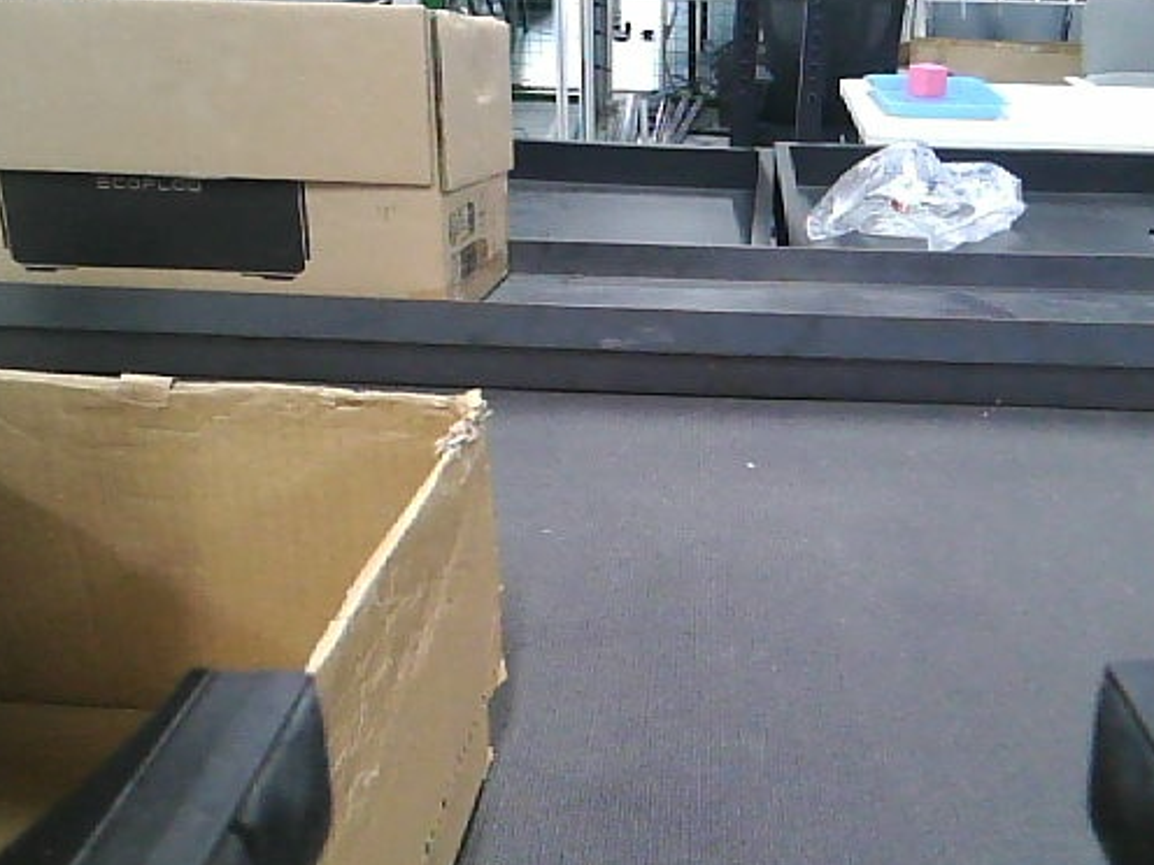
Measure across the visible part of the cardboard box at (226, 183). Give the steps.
True size ≈ 22.8 cm
Endpoints: (223, 287), (234, 1)
Apparent size = √((234 − 223)² + (287 − 1)²) = 286 px
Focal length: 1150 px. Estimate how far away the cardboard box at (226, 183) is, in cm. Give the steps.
Depth = focal length × true size / apparent size = 1150 × 22.8 / 286 = 91.7 cm
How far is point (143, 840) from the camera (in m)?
0.08
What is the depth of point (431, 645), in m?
0.43
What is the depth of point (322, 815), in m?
0.11
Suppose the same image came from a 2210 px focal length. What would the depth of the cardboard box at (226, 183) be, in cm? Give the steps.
Depth = focal length × true size / apparent size = 2210 × 22.8 / 286 = 176.2 cm
